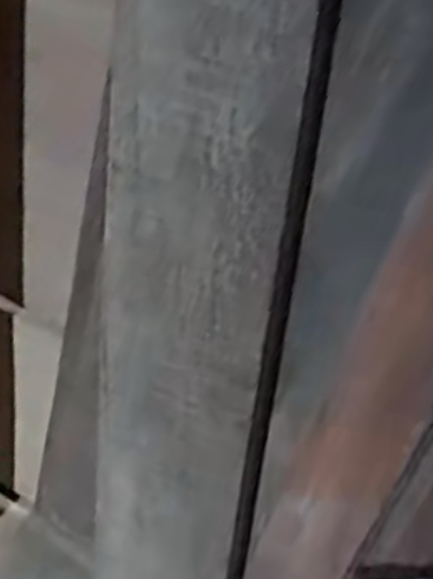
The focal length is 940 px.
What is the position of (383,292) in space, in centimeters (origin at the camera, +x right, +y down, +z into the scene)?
(8.4, 0.1, 48.8)

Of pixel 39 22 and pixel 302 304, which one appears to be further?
pixel 39 22

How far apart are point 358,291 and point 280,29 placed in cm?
14.5

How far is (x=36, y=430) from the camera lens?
0.74 meters

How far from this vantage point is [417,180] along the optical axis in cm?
44.8

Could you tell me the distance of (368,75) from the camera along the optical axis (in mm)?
420

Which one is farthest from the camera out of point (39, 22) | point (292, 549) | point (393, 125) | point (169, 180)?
point (292, 549)

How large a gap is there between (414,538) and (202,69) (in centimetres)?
29.5

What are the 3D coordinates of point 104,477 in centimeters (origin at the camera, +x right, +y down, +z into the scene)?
(-7.6, 12.5, 63.8)

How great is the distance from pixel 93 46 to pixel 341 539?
1.093ft

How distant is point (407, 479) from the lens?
21.25 inches

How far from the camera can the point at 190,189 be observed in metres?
0.48

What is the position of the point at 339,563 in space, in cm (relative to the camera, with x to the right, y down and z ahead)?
(7.4, 16.7, 60.4)

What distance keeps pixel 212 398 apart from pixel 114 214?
123mm

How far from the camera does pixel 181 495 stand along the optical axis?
2.048ft

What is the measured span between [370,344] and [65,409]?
9.65 inches

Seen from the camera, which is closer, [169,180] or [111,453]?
[169,180]

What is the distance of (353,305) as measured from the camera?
497 millimetres

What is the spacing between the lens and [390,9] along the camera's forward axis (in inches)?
15.78

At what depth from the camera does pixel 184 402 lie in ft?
1.86

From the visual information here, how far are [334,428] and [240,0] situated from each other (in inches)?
10.00

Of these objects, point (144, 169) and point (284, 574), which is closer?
point (144, 169)

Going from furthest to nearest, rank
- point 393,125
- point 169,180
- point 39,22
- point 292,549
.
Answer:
point 292,549, point 39,22, point 169,180, point 393,125
